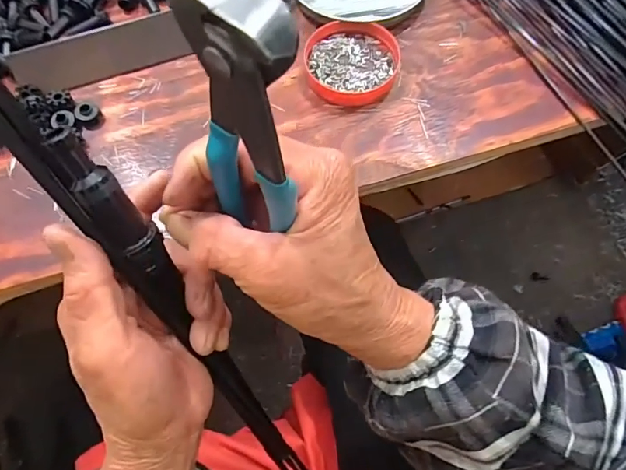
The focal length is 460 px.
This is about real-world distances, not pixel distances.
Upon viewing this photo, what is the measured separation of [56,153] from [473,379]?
20.5 cm

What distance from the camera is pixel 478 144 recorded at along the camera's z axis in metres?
0.37

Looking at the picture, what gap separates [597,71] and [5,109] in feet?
1.43

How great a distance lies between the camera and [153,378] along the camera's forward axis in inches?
8.42

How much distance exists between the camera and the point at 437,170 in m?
0.37

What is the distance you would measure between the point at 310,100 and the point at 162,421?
0.27 meters

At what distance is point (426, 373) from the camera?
0.22 meters

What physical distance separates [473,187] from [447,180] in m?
0.07

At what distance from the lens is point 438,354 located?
0.22 metres

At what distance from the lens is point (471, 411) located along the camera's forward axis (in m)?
0.20

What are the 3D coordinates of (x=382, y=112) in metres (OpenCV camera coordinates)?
(0.058, -0.102, 0.380)

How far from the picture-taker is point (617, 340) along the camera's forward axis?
40.67 inches

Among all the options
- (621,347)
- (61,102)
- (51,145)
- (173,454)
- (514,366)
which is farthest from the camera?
(621,347)

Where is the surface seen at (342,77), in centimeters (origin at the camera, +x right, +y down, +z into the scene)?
(2.5, -13.4, 39.0)

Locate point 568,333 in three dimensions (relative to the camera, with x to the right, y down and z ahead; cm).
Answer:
(60.8, 23.4, 108.9)

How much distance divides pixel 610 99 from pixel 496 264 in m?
0.82

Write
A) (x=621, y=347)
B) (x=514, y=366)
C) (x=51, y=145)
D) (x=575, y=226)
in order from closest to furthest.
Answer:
(x=51, y=145) < (x=514, y=366) < (x=621, y=347) < (x=575, y=226)

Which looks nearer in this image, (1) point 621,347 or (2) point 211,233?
(2) point 211,233

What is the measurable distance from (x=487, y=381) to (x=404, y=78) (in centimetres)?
27.4

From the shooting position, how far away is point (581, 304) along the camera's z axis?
1.10 meters

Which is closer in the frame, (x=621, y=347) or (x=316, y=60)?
(x=316, y=60)

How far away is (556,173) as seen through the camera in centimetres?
125.7

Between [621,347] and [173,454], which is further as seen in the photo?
[621,347]
